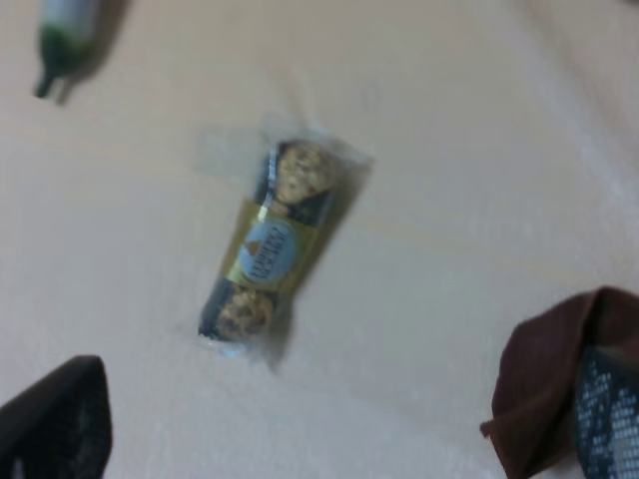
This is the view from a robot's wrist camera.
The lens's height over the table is 0.336 m.
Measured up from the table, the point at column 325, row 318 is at 0.000 m.
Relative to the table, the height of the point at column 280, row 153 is 0.023 m.
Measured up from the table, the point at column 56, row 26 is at 0.025 m.
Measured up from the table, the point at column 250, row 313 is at 0.027 m.
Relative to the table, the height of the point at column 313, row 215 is 0.020 m.
